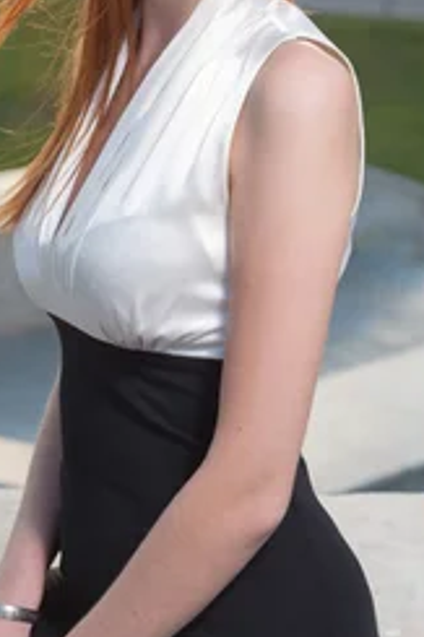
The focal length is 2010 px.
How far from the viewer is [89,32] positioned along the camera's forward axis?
2502 millimetres

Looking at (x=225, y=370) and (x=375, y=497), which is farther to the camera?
(x=375, y=497)

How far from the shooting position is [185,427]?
2213 millimetres

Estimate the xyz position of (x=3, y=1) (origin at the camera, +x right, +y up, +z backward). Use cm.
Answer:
(-27, 41, -257)

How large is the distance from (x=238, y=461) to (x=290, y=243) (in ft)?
0.77

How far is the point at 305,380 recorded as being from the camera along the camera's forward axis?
211 centimetres

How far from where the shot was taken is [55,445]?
2.52 metres

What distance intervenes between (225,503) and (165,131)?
0.41m

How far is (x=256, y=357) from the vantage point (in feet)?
6.86

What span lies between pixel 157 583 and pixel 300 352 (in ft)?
0.94

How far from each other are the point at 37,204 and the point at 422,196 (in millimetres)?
4863

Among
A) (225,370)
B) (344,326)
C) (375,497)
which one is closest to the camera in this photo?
(225,370)

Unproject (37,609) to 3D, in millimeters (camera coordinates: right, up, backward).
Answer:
(-210, -351, -2447)

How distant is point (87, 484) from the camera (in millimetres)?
2294

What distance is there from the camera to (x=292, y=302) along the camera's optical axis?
2.08 metres

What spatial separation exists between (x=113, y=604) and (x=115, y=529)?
0.13 metres

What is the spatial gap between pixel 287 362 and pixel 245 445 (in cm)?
10

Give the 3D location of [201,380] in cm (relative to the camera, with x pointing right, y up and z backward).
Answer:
(-1, -7, -220)

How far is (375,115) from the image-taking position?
10357mm

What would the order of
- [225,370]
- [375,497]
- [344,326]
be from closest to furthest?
[225,370] → [375,497] → [344,326]

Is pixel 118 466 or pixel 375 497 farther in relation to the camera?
pixel 375 497

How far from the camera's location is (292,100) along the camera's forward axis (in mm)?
2103

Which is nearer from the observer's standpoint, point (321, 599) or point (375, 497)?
point (321, 599)
